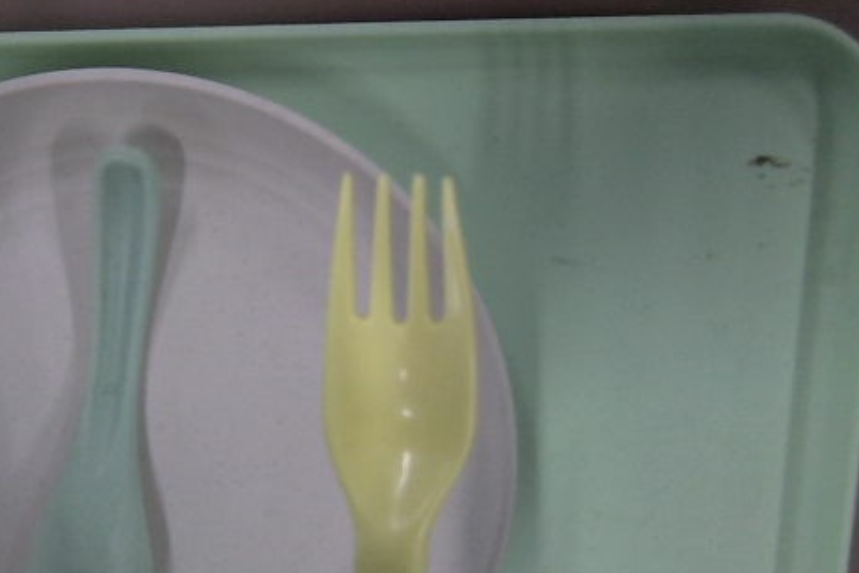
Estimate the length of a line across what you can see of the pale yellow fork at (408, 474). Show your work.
Real size ≈ 2.1 cm
Endpoints: (340, 474), (459, 474)
Apparent size = 459 - 340 = 119 px
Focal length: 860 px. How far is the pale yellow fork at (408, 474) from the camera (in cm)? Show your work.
Distance from the camera = focal length × real size / apparent size = 860 × 2.1 / 119 = 15.2 cm
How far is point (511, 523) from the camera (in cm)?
25.9
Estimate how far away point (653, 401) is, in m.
0.257
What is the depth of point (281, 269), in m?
0.239
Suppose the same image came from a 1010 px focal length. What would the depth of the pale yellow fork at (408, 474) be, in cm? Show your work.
Distance from the camera = focal length × real size / apparent size = 1010 × 2.1 / 119 = 17.8 cm
